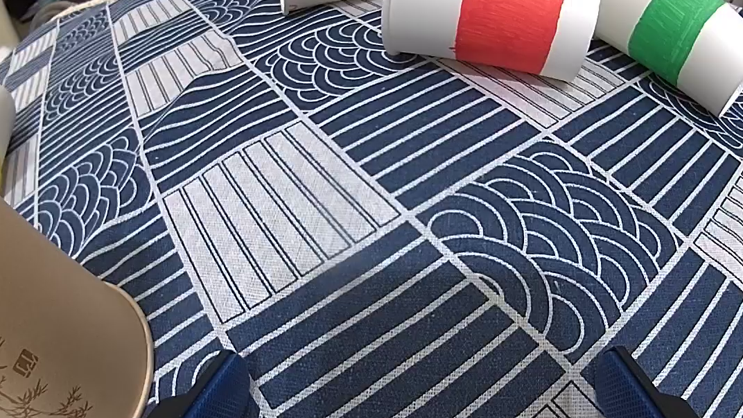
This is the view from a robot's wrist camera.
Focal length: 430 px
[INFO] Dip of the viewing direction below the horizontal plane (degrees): 50°
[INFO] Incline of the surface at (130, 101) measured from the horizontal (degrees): 0°
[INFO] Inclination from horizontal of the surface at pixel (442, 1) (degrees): 75°
